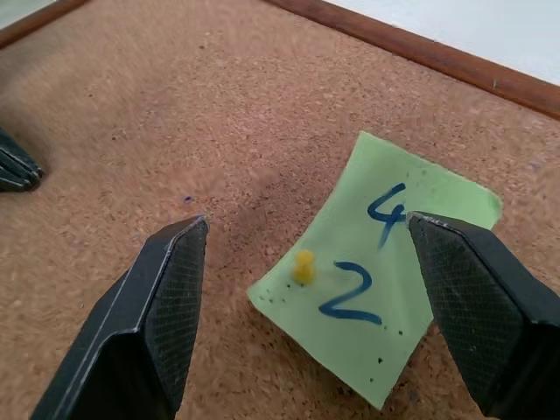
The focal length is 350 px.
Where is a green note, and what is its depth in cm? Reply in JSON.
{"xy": [385, 262], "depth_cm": 11.8}
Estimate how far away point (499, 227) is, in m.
0.121
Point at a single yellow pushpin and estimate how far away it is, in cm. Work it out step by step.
Pixel: (304, 265)
Edges: (304, 249), (304, 284)
Size in pixels = 284 - 249 = 35 px
Real size ≈ 1.2 cm
Distance from the camera = focal length * real size / size in pixels = 350 * 1.2 / 35 = 12.0 cm
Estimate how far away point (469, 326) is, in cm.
7.3
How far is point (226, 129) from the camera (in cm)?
16.2
